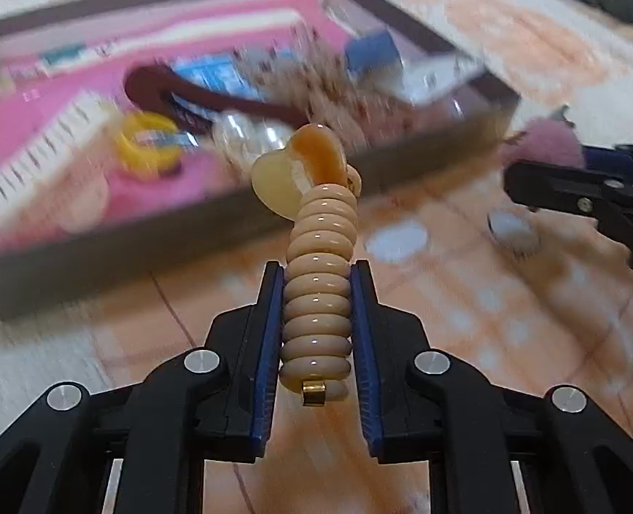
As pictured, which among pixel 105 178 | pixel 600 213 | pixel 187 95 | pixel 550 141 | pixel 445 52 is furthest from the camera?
pixel 445 52

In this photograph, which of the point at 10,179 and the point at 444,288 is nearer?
the point at 10,179

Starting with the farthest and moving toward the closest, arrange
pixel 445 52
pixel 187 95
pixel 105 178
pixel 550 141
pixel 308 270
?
pixel 445 52, pixel 187 95, pixel 105 178, pixel 550 141, pixel 308 270

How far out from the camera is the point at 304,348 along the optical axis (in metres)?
0.103

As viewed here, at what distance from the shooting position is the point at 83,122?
17.1cm

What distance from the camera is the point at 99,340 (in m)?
0.154

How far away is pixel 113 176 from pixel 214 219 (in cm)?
6.2

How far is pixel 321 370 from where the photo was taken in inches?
3.96

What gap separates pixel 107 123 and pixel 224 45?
0.522ft

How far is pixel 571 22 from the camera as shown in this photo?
0.460m

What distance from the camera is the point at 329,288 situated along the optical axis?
0.110 m

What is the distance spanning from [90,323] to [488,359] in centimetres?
15.6

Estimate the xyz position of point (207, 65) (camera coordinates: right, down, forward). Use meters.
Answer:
(-0.074, -0.126, 0.274)

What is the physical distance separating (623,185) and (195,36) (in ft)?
0.982

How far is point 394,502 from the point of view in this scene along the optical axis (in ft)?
0.436

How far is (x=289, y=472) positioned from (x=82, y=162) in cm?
14.5

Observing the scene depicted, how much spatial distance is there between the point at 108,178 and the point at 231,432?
15.6 cm

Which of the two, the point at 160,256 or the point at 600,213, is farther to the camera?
the point at 160,256

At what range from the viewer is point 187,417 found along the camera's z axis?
7.2 centimetres

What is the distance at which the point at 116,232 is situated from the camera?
0.148 metres

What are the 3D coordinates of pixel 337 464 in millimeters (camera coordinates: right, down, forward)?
(7, 70, 140)

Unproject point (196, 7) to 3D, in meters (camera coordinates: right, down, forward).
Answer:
(-0.097, -0.195, 0.308)
